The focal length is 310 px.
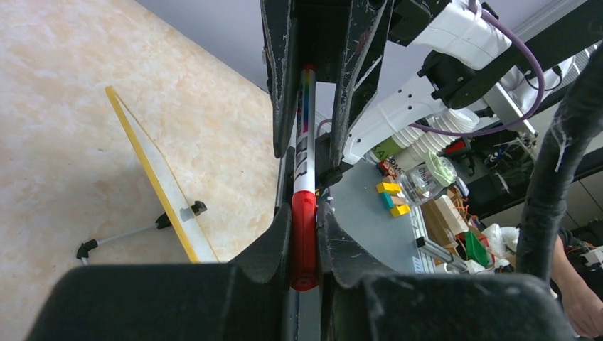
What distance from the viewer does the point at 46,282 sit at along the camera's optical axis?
0.322 meters

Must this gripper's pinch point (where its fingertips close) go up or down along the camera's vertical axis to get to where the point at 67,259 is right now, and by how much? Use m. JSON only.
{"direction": "down", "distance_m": 0.081}

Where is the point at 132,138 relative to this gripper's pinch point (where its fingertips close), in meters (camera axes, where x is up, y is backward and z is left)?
(0.047, -0.114, 0.150)

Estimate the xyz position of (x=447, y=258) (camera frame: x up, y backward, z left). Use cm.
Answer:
(-27.6, -96.2, -44.4)

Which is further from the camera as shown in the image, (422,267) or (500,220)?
(500,220)

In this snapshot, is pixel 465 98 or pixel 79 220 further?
pixel 465 98

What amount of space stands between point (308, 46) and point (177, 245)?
1.173 feet

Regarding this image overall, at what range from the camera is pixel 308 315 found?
524mm

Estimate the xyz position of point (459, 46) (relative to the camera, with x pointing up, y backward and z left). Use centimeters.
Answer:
(15.5, -38.0, -19.0)

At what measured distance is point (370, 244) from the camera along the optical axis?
0.760 metres

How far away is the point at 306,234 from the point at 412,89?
0.450 m

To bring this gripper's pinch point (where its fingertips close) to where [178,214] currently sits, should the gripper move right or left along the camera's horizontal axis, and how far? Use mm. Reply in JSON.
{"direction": "left", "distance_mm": 117}

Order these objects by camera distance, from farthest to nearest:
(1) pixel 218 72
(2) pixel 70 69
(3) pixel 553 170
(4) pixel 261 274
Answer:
1. (1) pixel 218 72
2. (2) pixel 70 69
3. (3) pixel 553 170
4. (4) pixel 261 274

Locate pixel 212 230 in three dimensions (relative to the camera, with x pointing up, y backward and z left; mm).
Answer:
(-95, -487, 150)

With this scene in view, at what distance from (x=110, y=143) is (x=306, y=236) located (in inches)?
17.13

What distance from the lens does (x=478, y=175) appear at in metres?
4.602

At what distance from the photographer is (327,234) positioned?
0.336ft

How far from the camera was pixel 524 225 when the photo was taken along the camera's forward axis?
0.235m

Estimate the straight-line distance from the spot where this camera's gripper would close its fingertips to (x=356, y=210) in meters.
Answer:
0.668

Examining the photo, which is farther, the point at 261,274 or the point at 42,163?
the point at 42,163

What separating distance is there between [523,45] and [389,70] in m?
0.447

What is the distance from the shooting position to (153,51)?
1.957 feet

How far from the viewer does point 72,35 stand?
1.616ft

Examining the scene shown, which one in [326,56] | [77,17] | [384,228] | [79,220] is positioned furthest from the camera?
[384,228]

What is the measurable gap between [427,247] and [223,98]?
27.92 inches

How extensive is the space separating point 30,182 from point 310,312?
0.438 meters

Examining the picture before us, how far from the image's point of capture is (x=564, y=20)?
2.346 ft
